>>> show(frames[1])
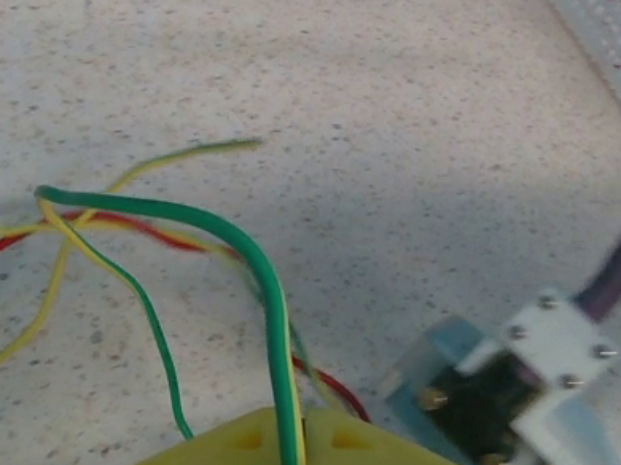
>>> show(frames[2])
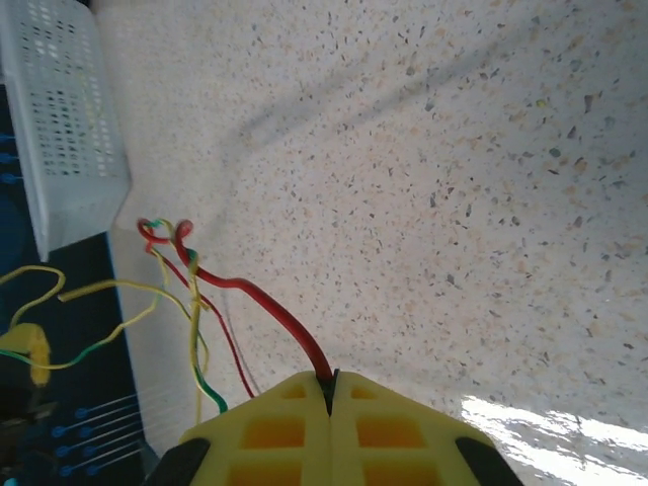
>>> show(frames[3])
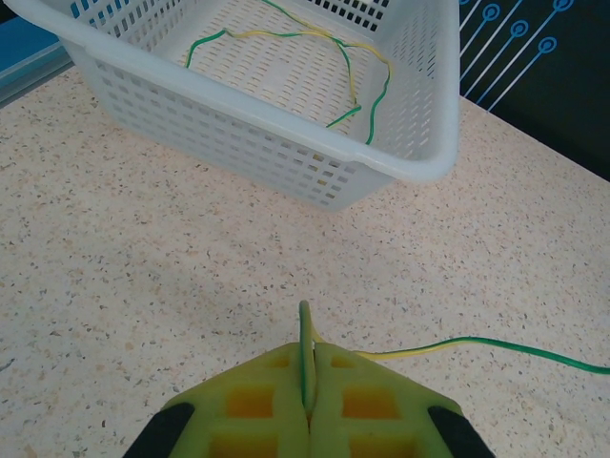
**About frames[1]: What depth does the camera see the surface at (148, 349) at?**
Roughly 23cm

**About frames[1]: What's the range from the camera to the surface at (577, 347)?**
Roughly 14cm

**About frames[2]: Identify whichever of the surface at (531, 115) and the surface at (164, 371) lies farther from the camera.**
The surface at (164, 371)

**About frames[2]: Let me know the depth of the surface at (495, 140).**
Roughly 13cm

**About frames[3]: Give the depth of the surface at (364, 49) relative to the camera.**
Roughly 43cm

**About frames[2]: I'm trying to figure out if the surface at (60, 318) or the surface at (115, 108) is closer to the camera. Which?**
The surface at (115, 108)

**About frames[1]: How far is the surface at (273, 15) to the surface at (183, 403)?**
Roughly 23cm

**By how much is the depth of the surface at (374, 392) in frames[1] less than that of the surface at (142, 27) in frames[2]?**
14cm

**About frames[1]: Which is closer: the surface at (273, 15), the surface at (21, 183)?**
The surface at (21, 183)

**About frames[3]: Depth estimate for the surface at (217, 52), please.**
Roughly 36cm

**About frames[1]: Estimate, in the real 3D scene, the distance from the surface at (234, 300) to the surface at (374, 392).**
Roughly 7cm

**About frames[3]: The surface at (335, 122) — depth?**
Roughly 35cm

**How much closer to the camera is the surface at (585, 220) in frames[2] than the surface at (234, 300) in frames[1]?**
14cm

